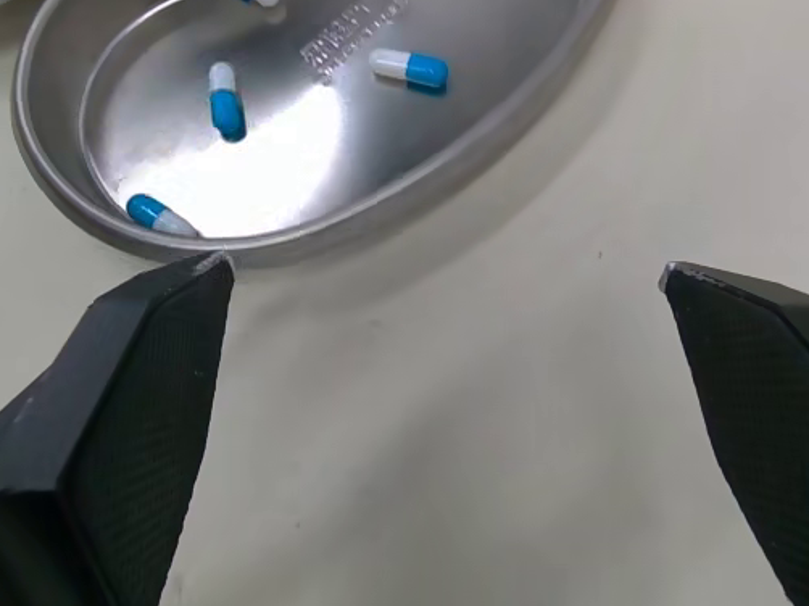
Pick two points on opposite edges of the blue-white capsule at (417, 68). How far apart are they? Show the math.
Physical size: about 2.3 cm
Opposite edges: (371, 58), (447, 75)
Size in pixels = sqrt((447 - 371)^2 + (75 - 58)^2) = 78 px
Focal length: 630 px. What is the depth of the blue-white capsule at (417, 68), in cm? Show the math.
Depth = focal length * physical size / size in pixels = 630 * 2.3 / 78 = 18.6 cm
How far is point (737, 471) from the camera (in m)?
0.082
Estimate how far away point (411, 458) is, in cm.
14.0
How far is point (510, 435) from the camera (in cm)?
13.9
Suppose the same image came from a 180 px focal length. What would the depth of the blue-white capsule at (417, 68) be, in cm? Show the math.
Depth = focal length * physical size / size in pixels = 180 * 2.3 / 78 = 5.3 cm
